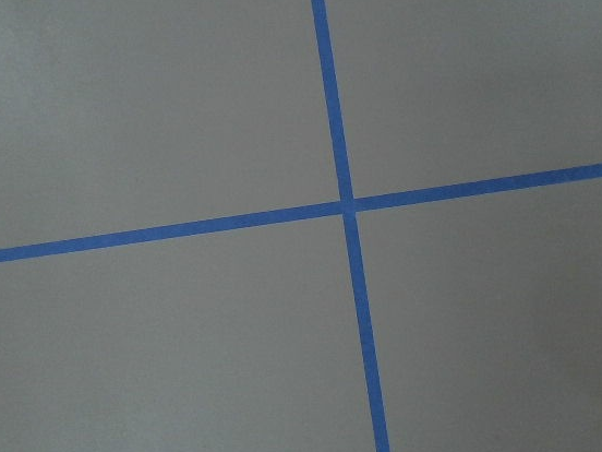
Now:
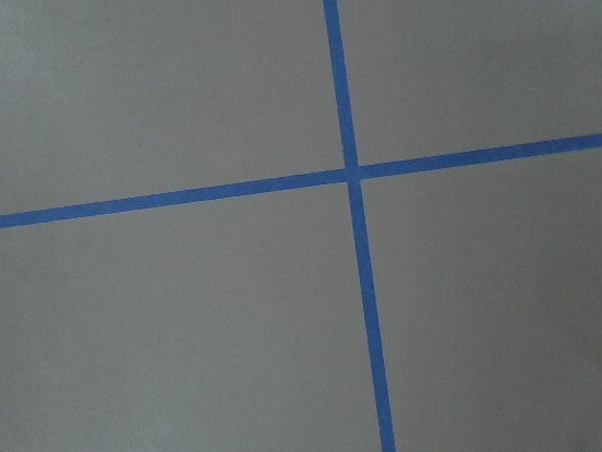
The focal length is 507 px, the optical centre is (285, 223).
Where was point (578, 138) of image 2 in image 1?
[570, 169]
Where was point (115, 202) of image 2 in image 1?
[112, 236]
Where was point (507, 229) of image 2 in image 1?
[501, 260]
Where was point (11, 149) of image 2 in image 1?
[9, 183]
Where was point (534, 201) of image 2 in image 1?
[528, 232]
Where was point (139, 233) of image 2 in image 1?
[136, 266]
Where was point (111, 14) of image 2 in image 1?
[107, 50]
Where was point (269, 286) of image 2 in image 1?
[267, 318]
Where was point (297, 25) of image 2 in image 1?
[291, 60]
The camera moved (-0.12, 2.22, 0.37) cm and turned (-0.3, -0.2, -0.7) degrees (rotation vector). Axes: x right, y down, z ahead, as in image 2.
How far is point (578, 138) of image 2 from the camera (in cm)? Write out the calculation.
In image 1: (570, 169)
Lens distortion: small
Without the rotation = (570, 169) rotated by (0.3, 0.2, 0.7) degrees = (573, 170)
Disparity in y = 170 - 138 = 32 px
Pixels from centre = 170 - 223 = -53 px
Depth = (focal length * move down - pixels from centre * move ahead) / disparity = (507 * 2.22 - (-53) * 0.37) / 32 = (1125.54 - (-19.61)) / 32 = 1145.15 / 32 = 35.8 cm
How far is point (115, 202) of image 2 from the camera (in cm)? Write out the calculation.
In image 1: (112, 236)
Lens distortion: small
Without the rotation = (112, 236) rotated by (0.3, 0.2, 0.7) degrees = (114, 231)
Disparity in y = 231 - 202 = 29 px
Pixels from centre = 231 - 223 = 8 px
Depth = (focal length * move down - pixels from centre * move ahead) / disparity = (507 * 2.22 - 8 * 0.37) / 29 = (1125.54 - 2.96) / 29 = 1122.58 / 29 = 38.7 cm
